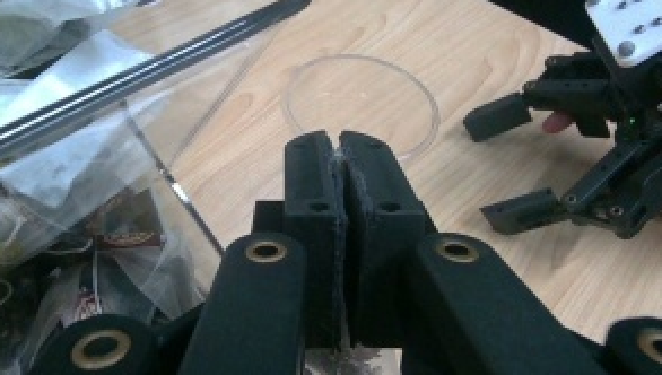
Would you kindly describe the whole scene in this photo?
A black gripper with its jaws close together reaches over a light wood-grain table, where a clear round object rests. On the left are clear plastic sheeting or panels and some packaged items in plastic bags. Another black gripper, with its fingers apart, is on the right.
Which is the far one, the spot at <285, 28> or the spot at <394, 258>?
The spot at <285, 28>
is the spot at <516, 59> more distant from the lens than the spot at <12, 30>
Yes
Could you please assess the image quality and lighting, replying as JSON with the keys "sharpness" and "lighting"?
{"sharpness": "somewhat soft, with limited fine detail", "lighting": "adequate, with the table clearly visible and the grippers dark"}
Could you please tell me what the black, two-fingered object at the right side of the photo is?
It appears to be another robotic gripper, with its two black fingers held open.
